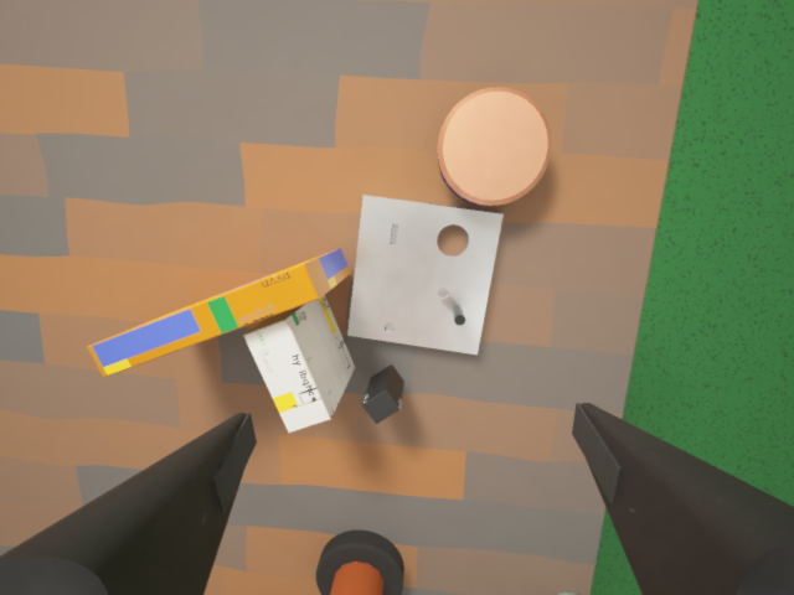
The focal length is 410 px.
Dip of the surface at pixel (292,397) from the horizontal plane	0°
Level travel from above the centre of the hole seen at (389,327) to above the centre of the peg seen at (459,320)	62 mm
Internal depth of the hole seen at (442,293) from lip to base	5 mm
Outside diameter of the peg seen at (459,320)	9 mm
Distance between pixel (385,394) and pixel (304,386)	71 mm
